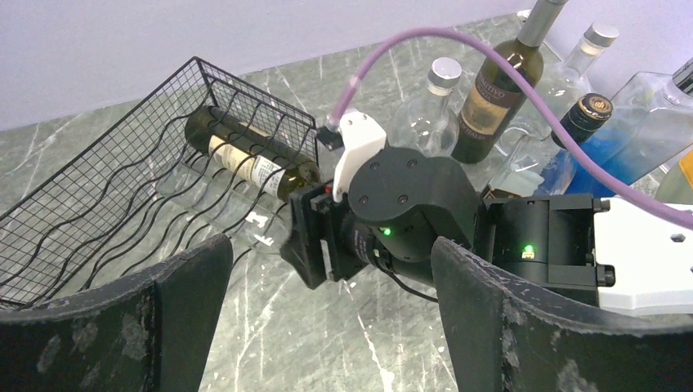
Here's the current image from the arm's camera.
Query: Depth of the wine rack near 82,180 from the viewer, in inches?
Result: 21.6
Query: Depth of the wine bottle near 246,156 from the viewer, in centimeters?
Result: 49.1
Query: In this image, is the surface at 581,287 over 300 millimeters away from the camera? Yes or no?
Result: no
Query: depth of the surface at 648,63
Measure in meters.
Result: 0.638
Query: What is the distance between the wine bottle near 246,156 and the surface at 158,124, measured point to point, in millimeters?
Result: 230
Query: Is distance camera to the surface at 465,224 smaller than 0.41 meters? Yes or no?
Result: yes
